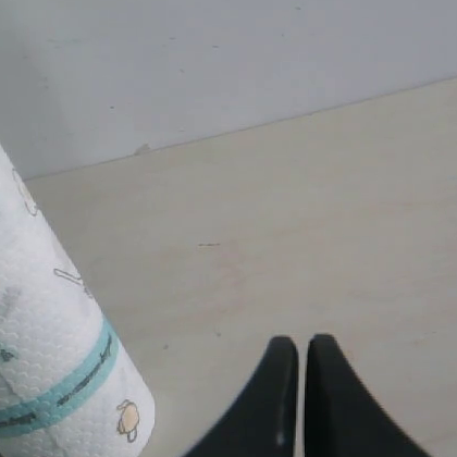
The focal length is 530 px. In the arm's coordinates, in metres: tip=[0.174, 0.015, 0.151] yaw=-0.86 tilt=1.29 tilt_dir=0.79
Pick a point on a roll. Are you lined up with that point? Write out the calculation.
Roll: pixel (36, 362)
Going straight down, the gripper lands: below the image
Gap right in the image ≈ -0.152 m
Gap up in the image ≈ 0.094 m
Image right, in the arm's axes = (cos(yaw), sin(yaw)) = (cos(-0.86), sin(-0.86)) = (0.652, -0.758)
Image up, in the arm's axes = (-sin(yaw), cos(yaw)) = (0.758, 0.652)
Move = gap right × image right + gap up × image up = -0.152 × (0.652, -0.758) + 0.094 × (0.758, 0.652) = (-0.028, 0.177) m
New position = tip + move = (0.174, 0.015) + (-0.028, 0.177) = (0.146, 0.192) m
Length of the move = √((-0.028)² + 0.177²) = 0.179 m
Lined up (within 0.02 m)? 0.179 ≥ 0.02, so no
